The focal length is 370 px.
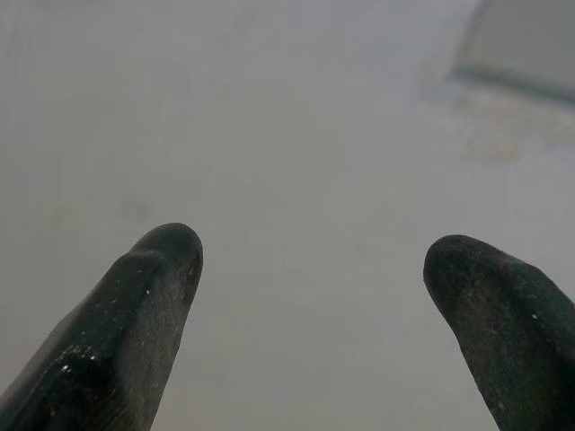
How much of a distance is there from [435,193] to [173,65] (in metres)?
0.198

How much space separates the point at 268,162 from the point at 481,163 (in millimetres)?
145

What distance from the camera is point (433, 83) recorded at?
224mm

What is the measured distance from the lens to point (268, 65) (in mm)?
232

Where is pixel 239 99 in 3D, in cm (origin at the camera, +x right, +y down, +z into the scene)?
(-3.6, -7.7, 24.5)

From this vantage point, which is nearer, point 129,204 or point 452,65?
point 452,65

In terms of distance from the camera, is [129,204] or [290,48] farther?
[129,204]

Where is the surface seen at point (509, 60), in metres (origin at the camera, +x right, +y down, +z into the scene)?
(0.127, -0.090, 0.213)

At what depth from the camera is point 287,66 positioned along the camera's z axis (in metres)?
0.231

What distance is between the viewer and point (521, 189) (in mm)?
250

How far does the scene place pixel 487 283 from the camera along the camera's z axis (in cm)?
7.6

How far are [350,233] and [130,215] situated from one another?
0.590 ft

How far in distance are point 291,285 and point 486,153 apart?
7.07 inches

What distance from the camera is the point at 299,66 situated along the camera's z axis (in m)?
0.230

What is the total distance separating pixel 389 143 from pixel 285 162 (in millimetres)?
73

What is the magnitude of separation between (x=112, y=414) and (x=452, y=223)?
0.255 meters

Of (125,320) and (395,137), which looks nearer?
(125,320)

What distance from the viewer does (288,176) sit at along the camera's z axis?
0.267 m

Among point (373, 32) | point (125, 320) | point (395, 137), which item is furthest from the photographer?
point (395, 137)

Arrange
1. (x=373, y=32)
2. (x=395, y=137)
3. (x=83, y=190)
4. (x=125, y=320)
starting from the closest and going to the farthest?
(x=125, y=320)
(x=373, y=32)
(x=395, y=137)
(x=83, y=190)

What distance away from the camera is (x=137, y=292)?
66mm

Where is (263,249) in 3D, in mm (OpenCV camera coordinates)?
(-24, 28, 299)

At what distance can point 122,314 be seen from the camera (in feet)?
0.201
